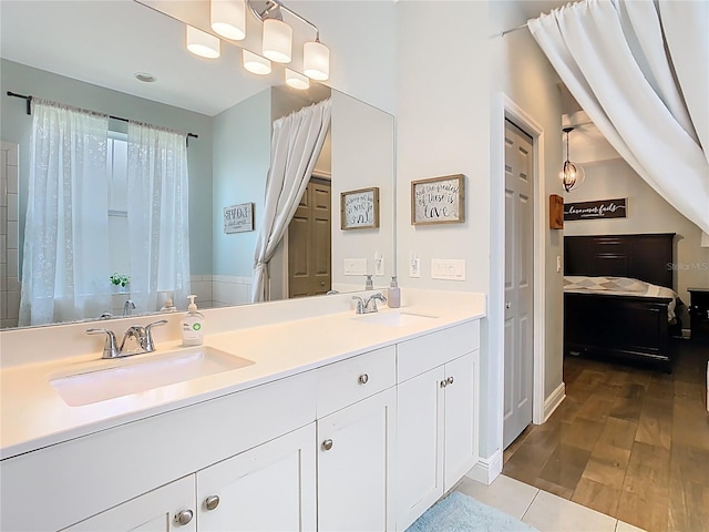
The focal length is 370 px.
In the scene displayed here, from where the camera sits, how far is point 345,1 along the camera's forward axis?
2.07 meters

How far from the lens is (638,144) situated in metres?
1.93

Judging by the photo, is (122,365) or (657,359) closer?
(122,365)

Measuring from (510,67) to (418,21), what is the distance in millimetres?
611

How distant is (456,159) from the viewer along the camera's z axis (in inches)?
81.9

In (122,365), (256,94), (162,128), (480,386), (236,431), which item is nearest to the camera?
(236,431)

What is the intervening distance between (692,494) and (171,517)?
241cm

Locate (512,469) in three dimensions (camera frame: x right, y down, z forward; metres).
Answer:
(0.89, 1.15, 2.12)

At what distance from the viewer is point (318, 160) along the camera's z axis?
204cm

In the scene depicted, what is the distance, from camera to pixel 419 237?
2264mm

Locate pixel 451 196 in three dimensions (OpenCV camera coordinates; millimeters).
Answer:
(534, -381, 2062)

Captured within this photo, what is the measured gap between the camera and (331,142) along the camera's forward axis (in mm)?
2111

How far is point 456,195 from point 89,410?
1.81 meters

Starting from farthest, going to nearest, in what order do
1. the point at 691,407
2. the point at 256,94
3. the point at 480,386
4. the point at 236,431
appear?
the point at 691,407 → the point at 480,386 → the point at 256,94 → the point at 236,431

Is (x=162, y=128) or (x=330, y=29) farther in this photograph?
(x=330, y=29)

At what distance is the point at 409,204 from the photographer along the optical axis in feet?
7.55

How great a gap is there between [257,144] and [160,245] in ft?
2.11

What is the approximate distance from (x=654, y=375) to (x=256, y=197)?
165 inches

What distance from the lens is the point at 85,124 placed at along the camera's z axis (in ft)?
4.07

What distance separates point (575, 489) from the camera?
1.92 m

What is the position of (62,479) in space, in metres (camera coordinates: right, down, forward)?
(-0.54, 0.40, 0.70)

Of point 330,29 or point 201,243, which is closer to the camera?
point 201,243

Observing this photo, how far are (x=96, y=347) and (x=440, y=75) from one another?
2.11 m
